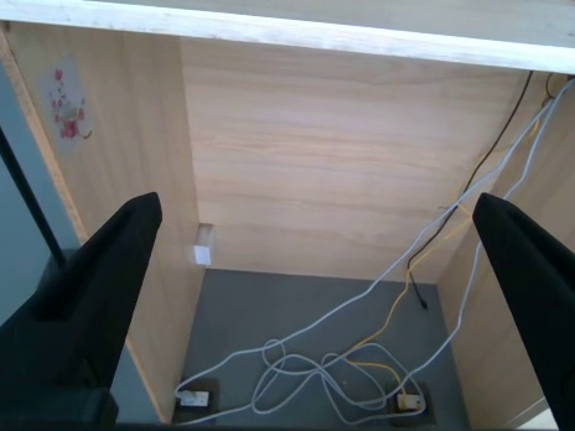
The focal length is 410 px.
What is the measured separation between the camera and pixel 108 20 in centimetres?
26.4

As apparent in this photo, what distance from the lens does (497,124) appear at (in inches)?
34.74

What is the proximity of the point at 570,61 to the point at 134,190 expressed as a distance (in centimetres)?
50.8

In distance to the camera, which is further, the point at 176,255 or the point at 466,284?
the point at 466,284

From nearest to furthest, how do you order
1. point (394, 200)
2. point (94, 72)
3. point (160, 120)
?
point (94, 72), point (160, 120), point (394, 200)

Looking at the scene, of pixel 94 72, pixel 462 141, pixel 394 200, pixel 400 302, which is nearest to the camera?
pixel 94 72

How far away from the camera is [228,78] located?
825mm

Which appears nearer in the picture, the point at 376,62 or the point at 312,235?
the point at 376,62

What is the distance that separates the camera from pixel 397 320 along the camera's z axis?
46.64 inches

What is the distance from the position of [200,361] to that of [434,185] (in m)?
0.737

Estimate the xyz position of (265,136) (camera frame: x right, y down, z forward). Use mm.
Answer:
(-48, -173, 920)

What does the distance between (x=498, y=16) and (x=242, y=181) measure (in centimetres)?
75.7

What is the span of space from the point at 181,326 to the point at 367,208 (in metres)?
0.542

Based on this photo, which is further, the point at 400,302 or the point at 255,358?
the point at 400,302

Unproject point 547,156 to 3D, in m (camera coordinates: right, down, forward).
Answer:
(0.515, -0.117, 0.821)

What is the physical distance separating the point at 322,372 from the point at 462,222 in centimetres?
53.4

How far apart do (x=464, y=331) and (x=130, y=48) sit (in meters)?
1.007

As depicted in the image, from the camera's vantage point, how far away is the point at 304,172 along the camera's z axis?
98.9 cm

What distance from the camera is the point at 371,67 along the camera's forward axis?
802mm

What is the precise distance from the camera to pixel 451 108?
2.818 feet

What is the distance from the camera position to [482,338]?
999 mm

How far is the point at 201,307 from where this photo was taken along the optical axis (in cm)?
116.1

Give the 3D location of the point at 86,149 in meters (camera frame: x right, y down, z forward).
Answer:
(-0.206, -0.068, 0.426)
